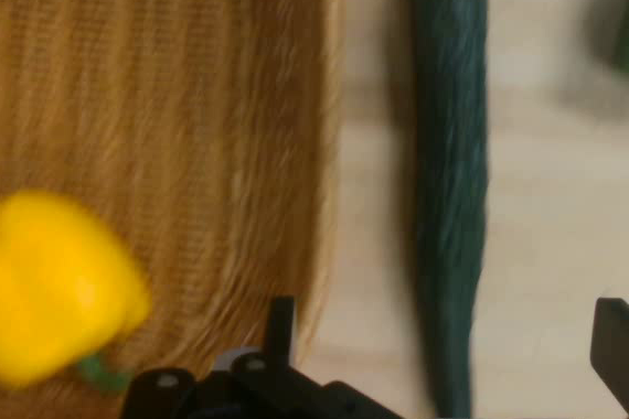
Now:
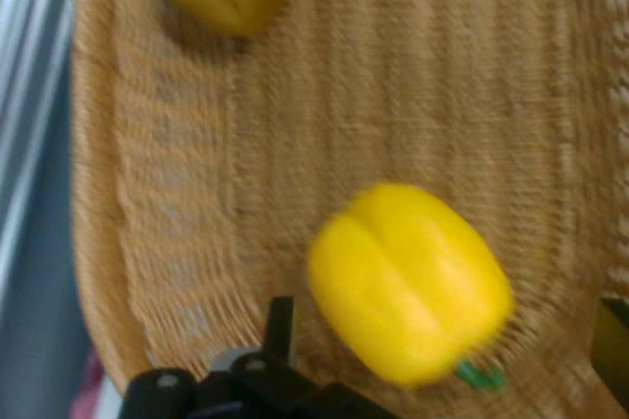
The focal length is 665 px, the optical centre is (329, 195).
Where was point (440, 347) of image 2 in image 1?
[42, 358]
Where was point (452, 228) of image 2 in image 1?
[79, 243]
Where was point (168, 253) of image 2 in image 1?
out of view
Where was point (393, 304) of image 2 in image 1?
[1, 314]
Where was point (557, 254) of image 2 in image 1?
[221, 271]
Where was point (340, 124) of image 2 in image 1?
[26, 131]
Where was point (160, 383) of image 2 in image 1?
on the gripper
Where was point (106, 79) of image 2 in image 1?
out of view
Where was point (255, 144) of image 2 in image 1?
out of view
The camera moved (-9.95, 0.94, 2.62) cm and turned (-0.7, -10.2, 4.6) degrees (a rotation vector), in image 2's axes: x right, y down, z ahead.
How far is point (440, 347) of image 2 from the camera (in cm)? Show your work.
Match in image 1: (42, 358)
Lens distortion: small
Without the rotation = (42, 358) rotated by (0.7, 10.2, -4.6) degrees = (187, 357)
Disparity in x = 187 - 440 = -253 px
Pixels from centre = 187 - 329 = -142 px
Depth = (focal length * move right - pixels from centre * move ahead) / disparity = (665 * (-9.95) - (-142) * 2.62) / (-253) = (-6616.75 - (-372.04)) / (-253) = -6244.71 / (-253) = 24.7 cm
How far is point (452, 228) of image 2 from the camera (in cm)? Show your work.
Match in image 1: (79, 243)
Lens distortion: small
Without the rotation = (79, 243) rotated by (0.7, 10.2, -4.6) degrees = (211, 247)
Disparity in x = 211 - 452 = -241 px
Pixels from centre = 211 - 329 = -118 px
Depth = (focal length * move right - pixels from centre * move ahead) / disparity = (665 * (-9.95) - (-118) * 2.62) / (-241) = (-6616.75 - (-309.16)) / (-241) = -6307.59 / (-241) = 26.2 cm
